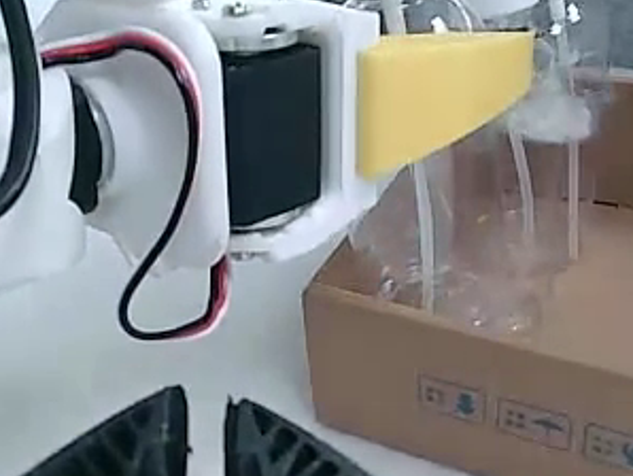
Operator: At what distance from the camera does the point at x=7, y=421 appear?
Robot: Looks like 30.9 cm.
Operator: Estimate the camera's range to the point at x=268, y=453.
Robot: It's about 11.9 cm away.
Operator: camera to the point at x=529, y=245 distance pls
Robot: Estimated at 32.3 cm.
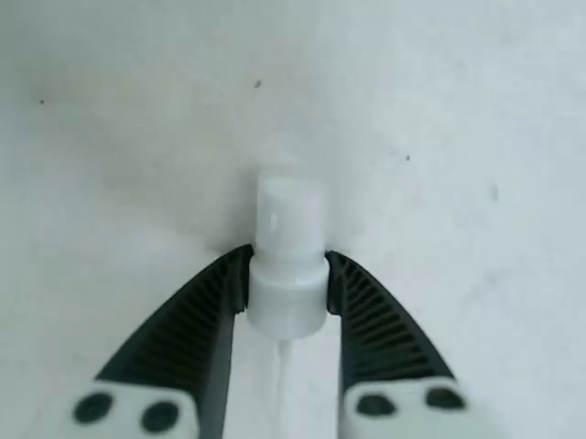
Operator: At what distance from the camera does the point at x=132, y=286 appear?
Robot: Looks like 16.1 cm.
Operator: Estimate the camera's range to the point at x=404, y=369.
Robot: It's about 8.9 cm away.
Operator: camera to the point at x=263, y=134 distance pls
Robot: Estimated at 13.7 cm.
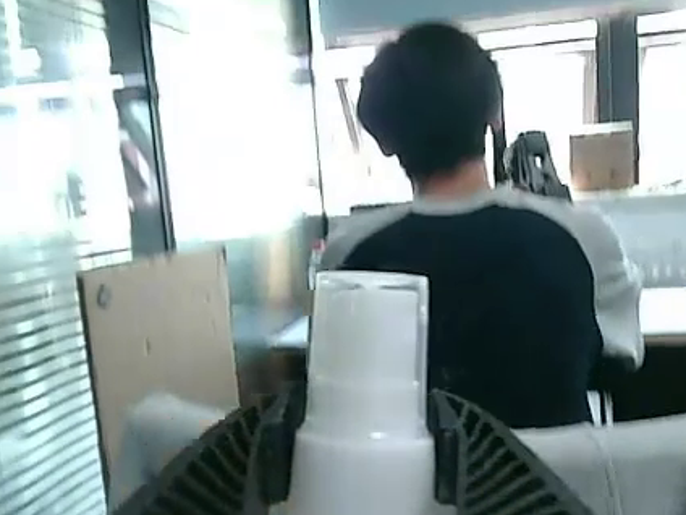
Operator: At what distance from the camera does the point at x=675, y=72 appear?
Robot: Looks like 200.8 cm.
Operator: Estimate the camera's range to the point at x=306, y=253.
Robot: It's about 185.9 cm away.
Operator: camera to the point at x=65, y=417 distance pls
Robot: Estimated at 102.4 cm.
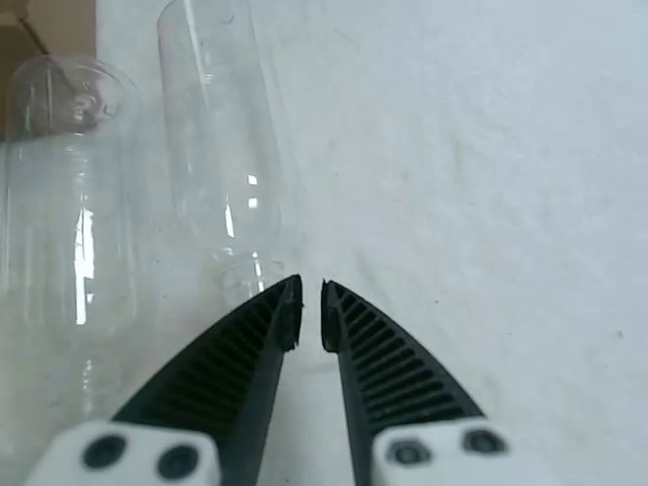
Operator: At what distance from the camera does the point at x=576, y=69 appear?
Robot: Looks like 25.9 cm.
Operator: Estimate the camera's range to the point at x=330, y=434.
Robot: It's about 16.7 cm away.
Operator: camera to the point at x=566, y=220 distance pls
Robot: Estimated at 20.9 cm.
